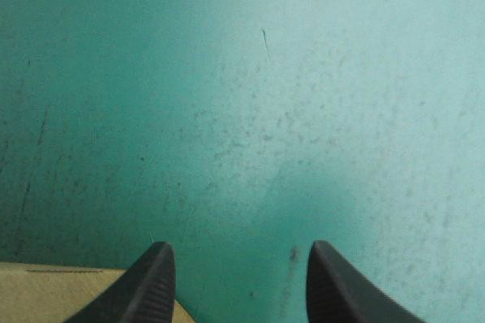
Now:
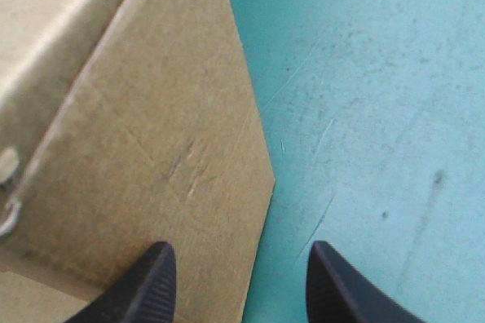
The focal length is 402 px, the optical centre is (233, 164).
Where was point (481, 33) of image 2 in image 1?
[315, 103]
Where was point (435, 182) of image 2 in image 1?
[291, 257]
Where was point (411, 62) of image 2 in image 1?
[255, 140]
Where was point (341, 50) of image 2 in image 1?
[189, 133]
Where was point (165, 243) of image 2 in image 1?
on the gripper
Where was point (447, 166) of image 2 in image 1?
[299, 241]
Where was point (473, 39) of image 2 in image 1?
[309, 110]
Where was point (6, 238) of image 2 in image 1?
out of view
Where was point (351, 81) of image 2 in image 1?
[204, 165]
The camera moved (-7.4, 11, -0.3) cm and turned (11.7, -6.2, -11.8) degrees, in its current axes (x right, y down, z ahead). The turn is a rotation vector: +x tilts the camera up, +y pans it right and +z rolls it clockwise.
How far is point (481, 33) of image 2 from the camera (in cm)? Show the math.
Match in image 1: (315, 103)
Lens distortion: small
Corrected for the turn = (315, 103) rotated by (-11.7, 6.2, 11.8) degrees = (363, 208)
Disparity in y = 208 - 33 = 175 px
Pixels from centre = 208 - 164 = 44 px
Depth = (focal length · move down - pixels from centre · move ahead) / disparity = (402 · 11 - 44 · (-0.3)) / 175 = (4422 - (-13.2)) / 175 = 4435.2 / 175 = 25.3 cm
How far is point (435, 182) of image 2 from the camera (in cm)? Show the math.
Match in image 1: (291, 257)
Lens distortion: small
Corrected for the turn = (291, 257) rotated by (-11.7, 6.2, 11.8) degrees = (311, 368)
Disparity in y = 368 - 182 = 186 px
Pixels from centre = 368 - 164 = 204 px
Depth = (focal length · move down - pixels from centre · move ahead) / disparity = (402 · 11 - 204 · (-0.3)) / 186 = (4422 - (-61.2)) / 186 = 4483.2 / 186 = 24.1 cm
